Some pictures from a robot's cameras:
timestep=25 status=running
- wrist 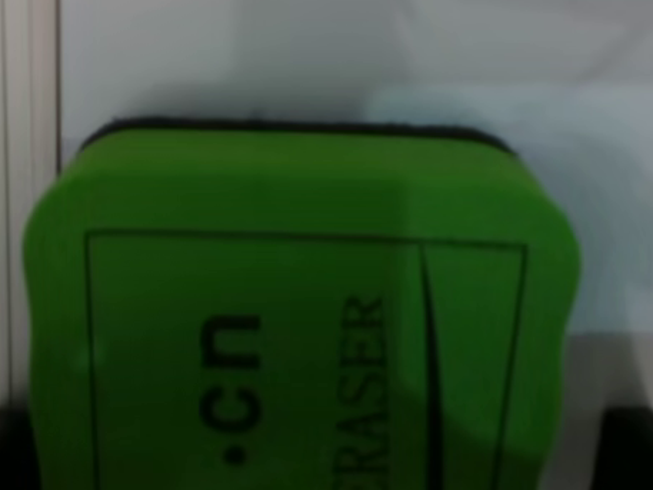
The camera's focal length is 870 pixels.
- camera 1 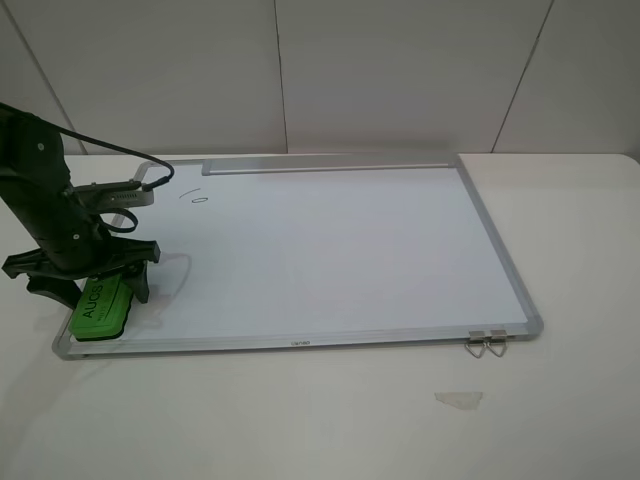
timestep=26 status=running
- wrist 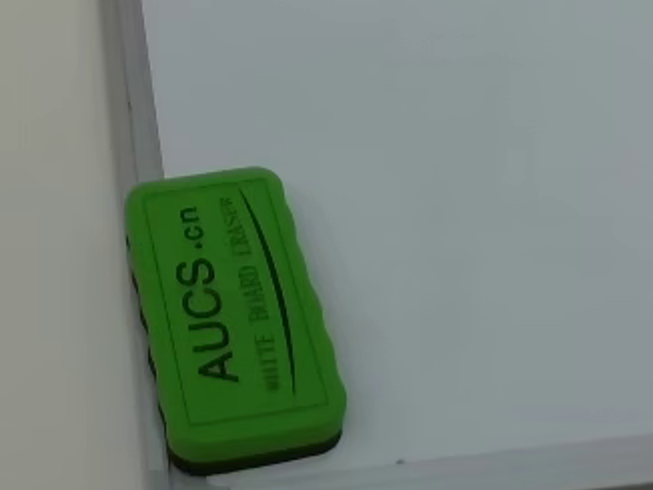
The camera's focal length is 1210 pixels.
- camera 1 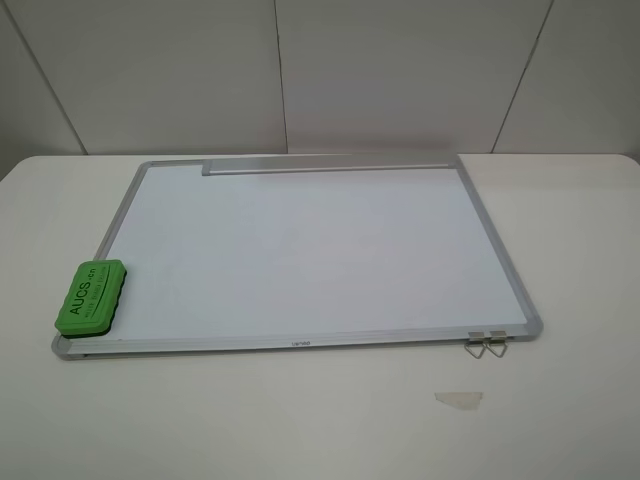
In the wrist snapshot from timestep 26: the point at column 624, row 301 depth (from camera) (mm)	449
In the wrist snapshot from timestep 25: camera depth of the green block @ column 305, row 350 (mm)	101
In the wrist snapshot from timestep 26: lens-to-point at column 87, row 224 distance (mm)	454
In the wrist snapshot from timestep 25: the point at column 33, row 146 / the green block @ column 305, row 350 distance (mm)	47
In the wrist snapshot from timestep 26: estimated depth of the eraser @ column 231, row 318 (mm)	405
